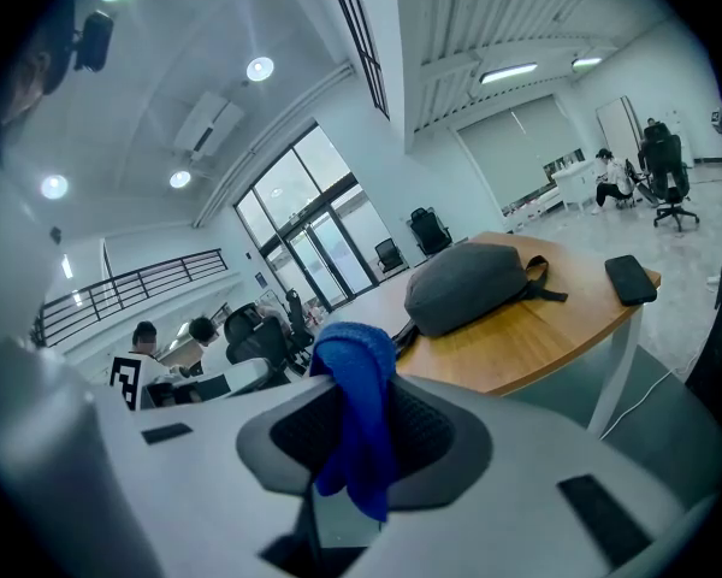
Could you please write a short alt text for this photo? A blue cloth hangs at a gripper in front of a wooden table with a grey bag on it, in an office with people in the background.
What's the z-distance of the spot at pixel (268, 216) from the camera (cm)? Estimated at 478 cm.
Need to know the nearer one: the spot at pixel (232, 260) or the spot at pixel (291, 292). That's the spot at pixel (291, 292).
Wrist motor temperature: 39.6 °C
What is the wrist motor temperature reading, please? 39.6 °C
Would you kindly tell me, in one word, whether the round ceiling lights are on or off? On
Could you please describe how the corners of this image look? The corners are dark, as is typical of a wide fisheye view.
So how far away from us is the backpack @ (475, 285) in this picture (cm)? That's 35 cm.
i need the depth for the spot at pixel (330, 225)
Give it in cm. It's roughly 449 cm from the lens.
